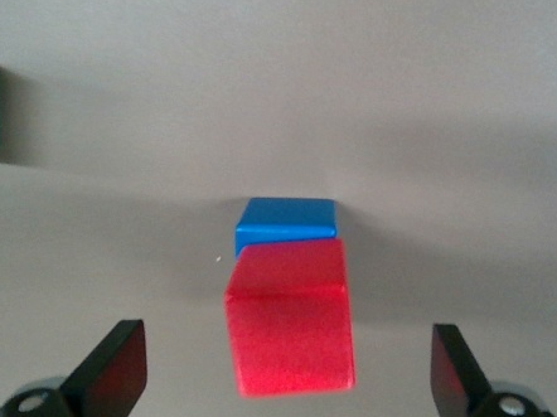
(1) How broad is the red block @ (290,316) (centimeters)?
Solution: about 4.7 cm
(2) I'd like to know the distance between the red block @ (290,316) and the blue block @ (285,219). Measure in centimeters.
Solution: about 6.3 cm
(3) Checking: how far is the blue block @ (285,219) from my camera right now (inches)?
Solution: about 9.5 in
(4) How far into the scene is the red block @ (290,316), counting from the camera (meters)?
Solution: about 0.187 m
